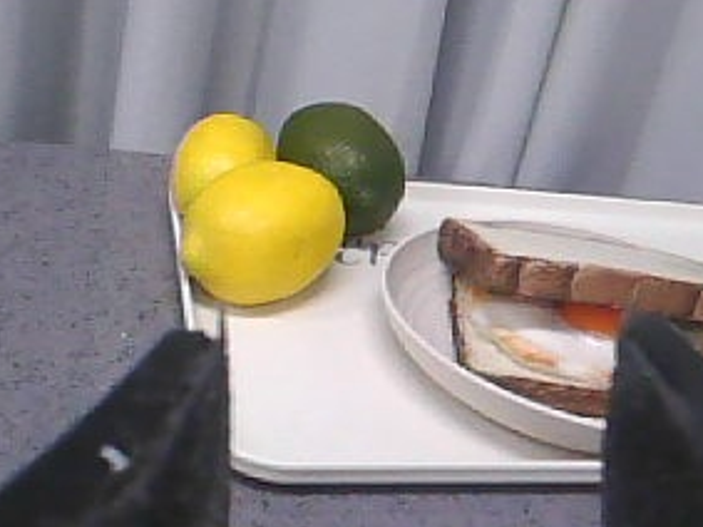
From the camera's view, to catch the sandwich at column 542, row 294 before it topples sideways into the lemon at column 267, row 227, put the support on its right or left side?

left

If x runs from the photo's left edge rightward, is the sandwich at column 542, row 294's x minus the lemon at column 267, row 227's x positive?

yes

